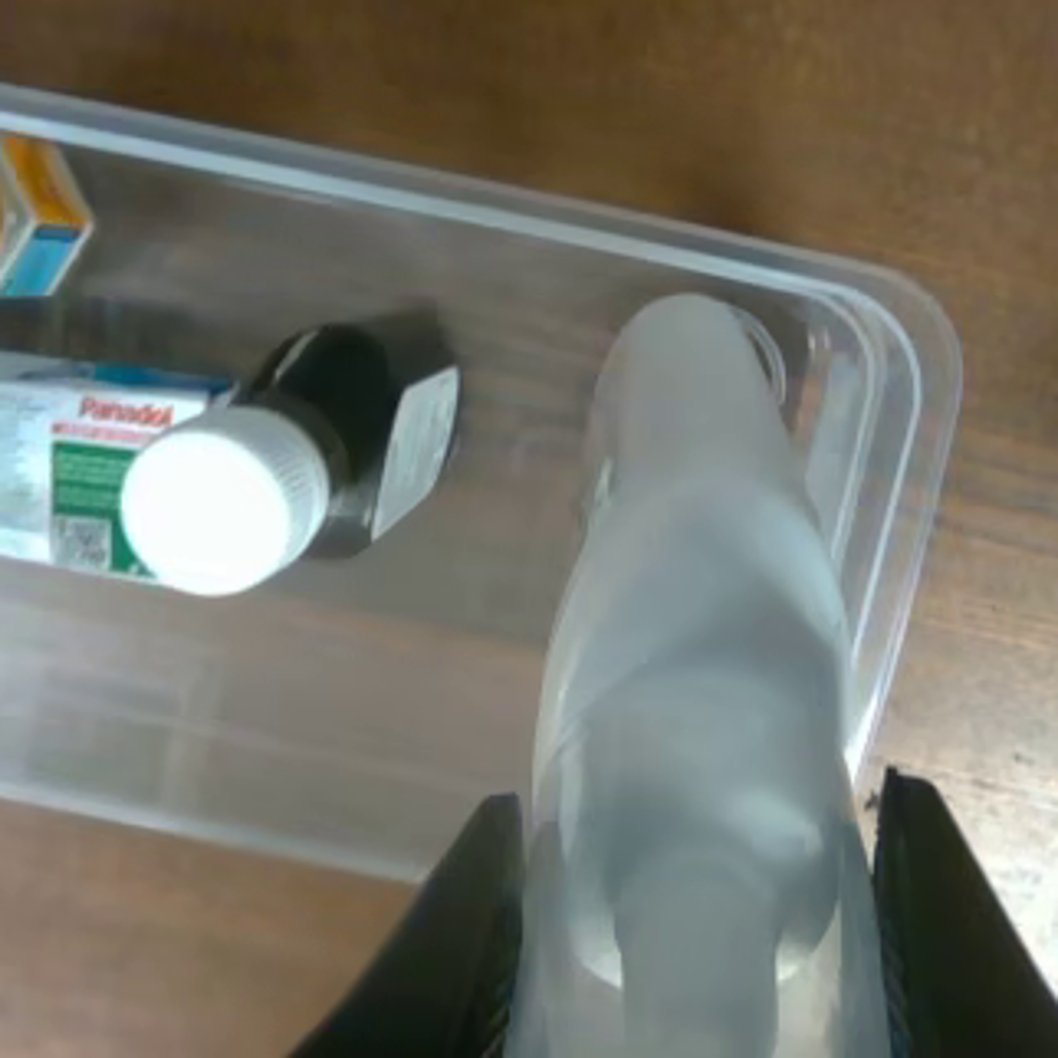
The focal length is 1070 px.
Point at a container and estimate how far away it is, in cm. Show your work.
Location: (294, 717)
Edges: (151, 823), (290, 144)
Size in the image = sqrt((290 - 151)**2 + (823 - 144)**2) = 693 px
Actual size ~ 20.6 cm
Depth = focal length * actual size / size in the image = 1070 * 20.6 / 693 = 31.8 cm
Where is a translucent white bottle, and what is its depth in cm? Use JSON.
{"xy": [701, 954], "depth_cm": 7.1}
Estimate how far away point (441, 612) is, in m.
0.305
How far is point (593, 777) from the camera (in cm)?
8.6
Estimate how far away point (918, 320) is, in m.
0.282
